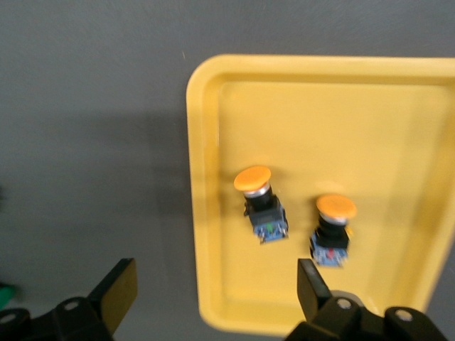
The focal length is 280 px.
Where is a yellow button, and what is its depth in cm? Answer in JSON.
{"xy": [252, 179], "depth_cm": 27.2}
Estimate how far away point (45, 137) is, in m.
0.312
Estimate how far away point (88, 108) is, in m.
0.294
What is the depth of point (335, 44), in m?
0.246
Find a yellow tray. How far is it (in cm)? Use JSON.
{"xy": [359, 128], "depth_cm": 27.1}
